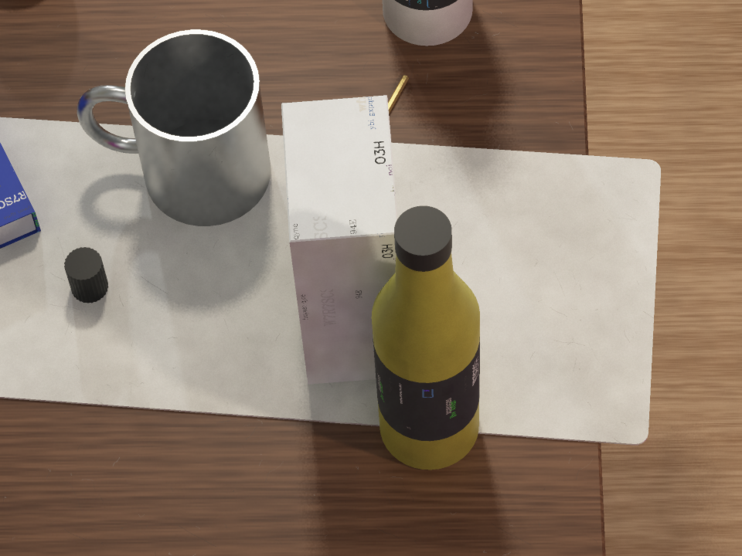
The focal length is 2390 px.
Question: Tell me how far into the scene the cap at 86,275 sits, measured from the camera.
A) 1.0 m
B) 1.5 m
Answer: B) 1.5 m

Question: camera to the bottle at 427,347 distance pls
A) 0.3 m
B) 1.3 m
C) 0.6 m
Answer: B) 1.3 m

Question: How far off is the mug at 192,104 from whoever took this picture?
A) 3.8 m
B) 1.0 m
C) 2.4 m
D) 1.5 m
Answer: D) 1.5 m

Question: Is the spot at 664,513 more than 0.9 m from where the picture was taken?
A) Yes
B) No
Answer: A) Yes

